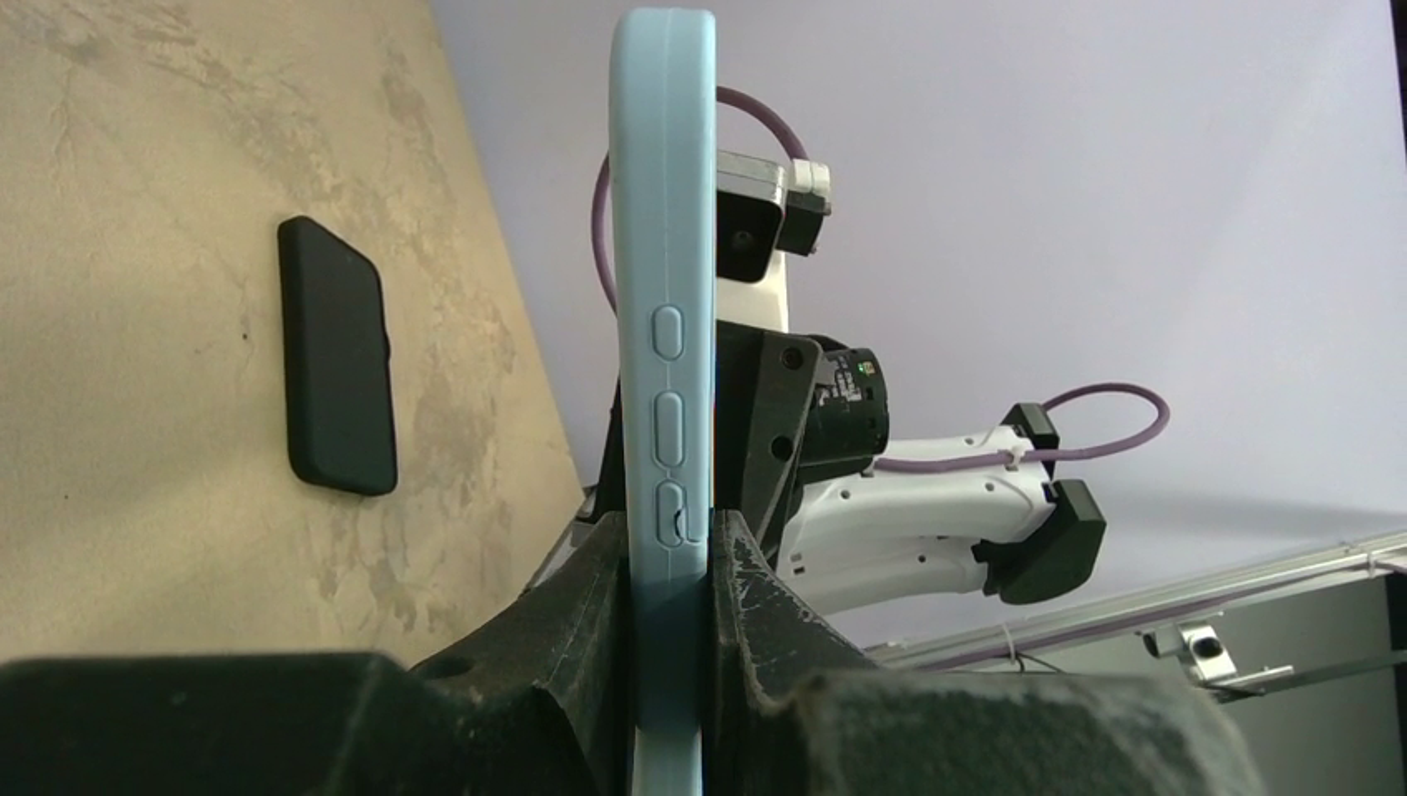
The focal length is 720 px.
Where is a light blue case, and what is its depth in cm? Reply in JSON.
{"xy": [661, 50], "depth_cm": 7.8}
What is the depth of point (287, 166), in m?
0.40
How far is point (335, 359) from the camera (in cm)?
38.1
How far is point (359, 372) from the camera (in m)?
0.40
